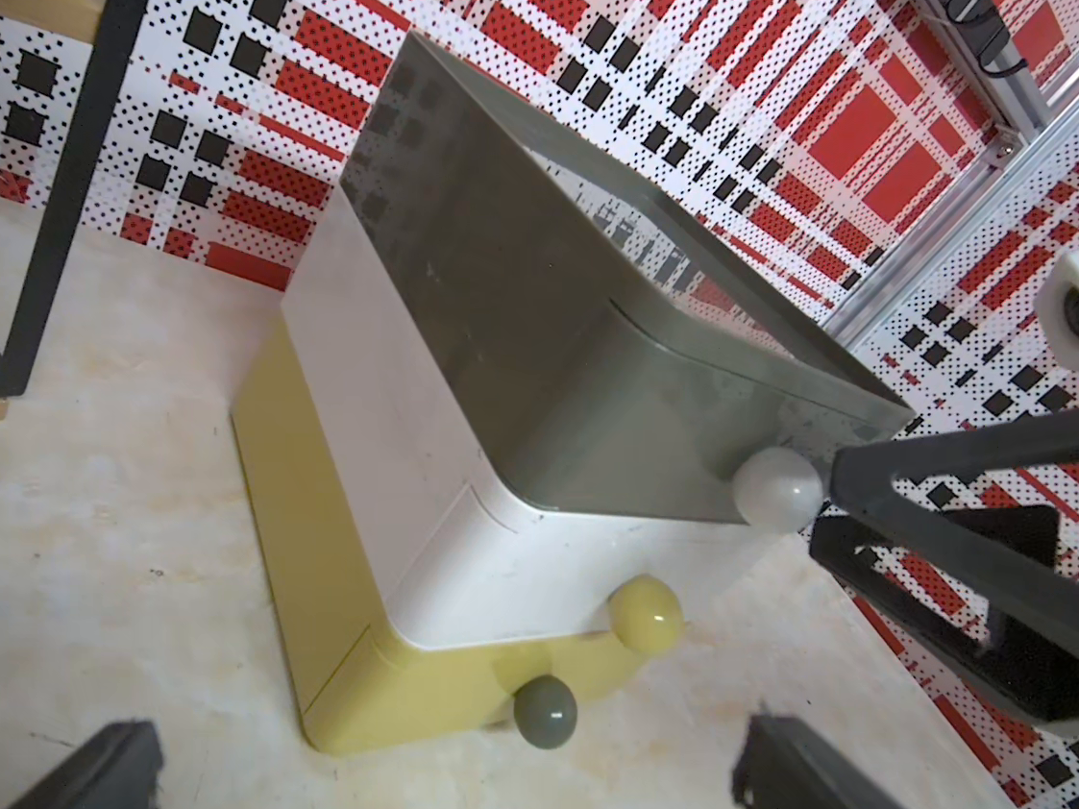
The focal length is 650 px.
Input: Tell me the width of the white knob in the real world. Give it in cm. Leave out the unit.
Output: 2.8
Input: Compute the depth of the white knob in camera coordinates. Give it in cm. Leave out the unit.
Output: 21.9
